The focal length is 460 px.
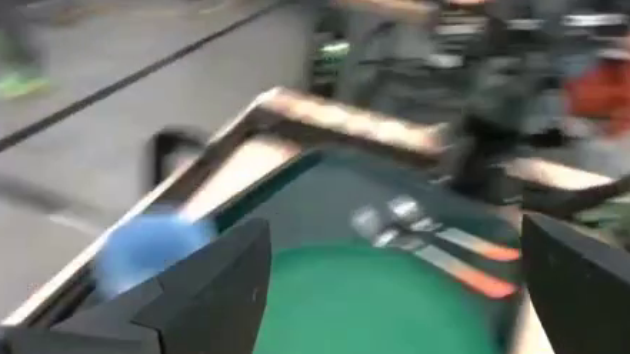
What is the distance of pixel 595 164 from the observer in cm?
270.3

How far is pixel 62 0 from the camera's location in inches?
143.63

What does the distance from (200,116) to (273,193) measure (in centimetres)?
203.1

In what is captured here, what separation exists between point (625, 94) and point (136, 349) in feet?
7.939

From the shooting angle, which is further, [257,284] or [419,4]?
[419,4]

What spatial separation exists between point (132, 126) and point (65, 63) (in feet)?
2.930

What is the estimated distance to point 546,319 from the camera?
0.300ft

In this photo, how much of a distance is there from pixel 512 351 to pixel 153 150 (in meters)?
0.505

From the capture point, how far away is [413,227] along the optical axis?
0.617 metres

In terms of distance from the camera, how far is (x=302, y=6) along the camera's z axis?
4.748m

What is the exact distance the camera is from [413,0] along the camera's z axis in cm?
203.1

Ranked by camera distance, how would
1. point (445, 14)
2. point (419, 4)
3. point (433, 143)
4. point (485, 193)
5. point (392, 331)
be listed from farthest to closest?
point (419, 4)
point (433, 143)
point (485, 193)
point (445, 14)
point (392, 331)

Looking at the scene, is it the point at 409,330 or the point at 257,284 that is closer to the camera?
the point at 257,284

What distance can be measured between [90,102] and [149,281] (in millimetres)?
2719

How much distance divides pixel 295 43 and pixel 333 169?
3274 millimetres

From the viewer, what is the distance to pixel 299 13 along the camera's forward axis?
15.161ft

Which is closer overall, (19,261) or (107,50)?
(19,261)

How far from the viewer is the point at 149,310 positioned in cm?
6.6

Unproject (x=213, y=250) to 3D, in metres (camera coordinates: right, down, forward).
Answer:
(-0.019, 0.014, 0.088)

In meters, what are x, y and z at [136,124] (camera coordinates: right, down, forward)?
(-0.887, -0.263, 2.373)

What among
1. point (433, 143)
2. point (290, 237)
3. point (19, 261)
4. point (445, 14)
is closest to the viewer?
point (445, 14)

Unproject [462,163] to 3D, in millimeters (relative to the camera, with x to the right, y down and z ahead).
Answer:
(224, -21, 687)

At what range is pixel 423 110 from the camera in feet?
8.794
